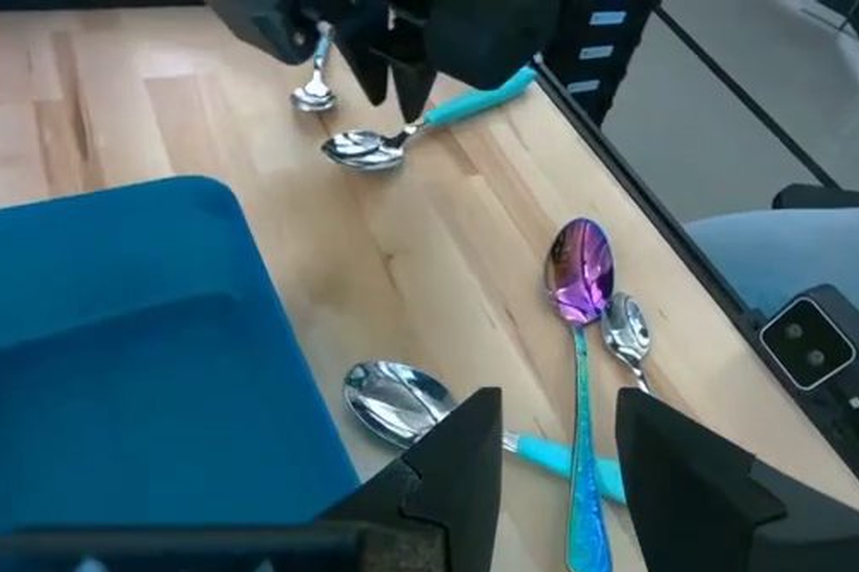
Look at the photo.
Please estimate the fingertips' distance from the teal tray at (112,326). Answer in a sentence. The straight-line distance between the gripper tips and the teal tray at (112,326) is 24.4 cm.
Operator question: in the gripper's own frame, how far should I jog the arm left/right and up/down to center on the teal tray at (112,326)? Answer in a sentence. To line the gripper up with the teal tray at (112,326) in its own frame, it should move 19.5 cm left and 3.7 cm down.
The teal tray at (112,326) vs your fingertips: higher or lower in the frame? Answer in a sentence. The teal tray at (112,326) is higher in the frame.
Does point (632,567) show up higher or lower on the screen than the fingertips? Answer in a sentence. In the photo, point (632,567) appears lower than the fingertips.
